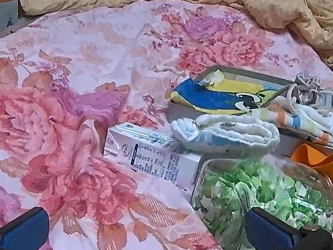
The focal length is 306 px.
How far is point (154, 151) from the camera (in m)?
0.34
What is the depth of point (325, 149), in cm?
36.0
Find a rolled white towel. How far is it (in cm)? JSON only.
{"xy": [230, 133], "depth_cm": 30.5}
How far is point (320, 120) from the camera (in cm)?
37.5
